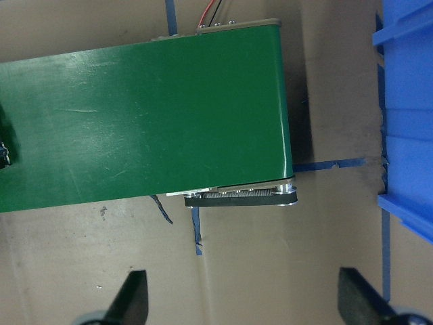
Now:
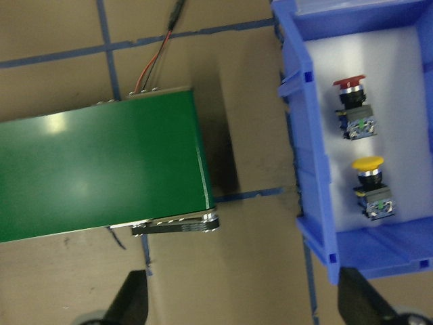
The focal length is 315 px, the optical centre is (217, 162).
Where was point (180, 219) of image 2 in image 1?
[251, 189]
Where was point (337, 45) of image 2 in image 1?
out of view
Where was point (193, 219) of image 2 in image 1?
[267, 189]
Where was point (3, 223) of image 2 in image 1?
[33, 184]
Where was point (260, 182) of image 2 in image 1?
[339, 151]
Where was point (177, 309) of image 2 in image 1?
[228, 295]
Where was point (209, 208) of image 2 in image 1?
[287, 178]
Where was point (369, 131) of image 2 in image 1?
out of view
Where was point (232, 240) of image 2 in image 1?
[299, 219]
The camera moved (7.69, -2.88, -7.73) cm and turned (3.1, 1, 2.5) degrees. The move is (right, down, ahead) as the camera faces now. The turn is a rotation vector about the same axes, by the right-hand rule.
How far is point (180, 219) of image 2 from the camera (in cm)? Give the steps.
Same point in image 1: (251, 189)
Lens distortion: small
With the camera's turn undone = (251, 189) rotated by (-3.1, -1, -2.5) degrees = (247, 205)
Disparity in x = 247 − 180 = 67 px
Pixels from centre = 247 − 217 = 30 px
Depth = (focal length × move right − pixels from centre × move ahead) / disparity = (315 × 7.69 − 30 × (-7.73)) / 67 = (2422.35 − (-231.9)) / 67 = 2654.25 / 67 = 39.6 cm
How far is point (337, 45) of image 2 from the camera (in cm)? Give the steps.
Same point in image 1: out of view, so can't triangulate
Depth ≈ 41.3 cm
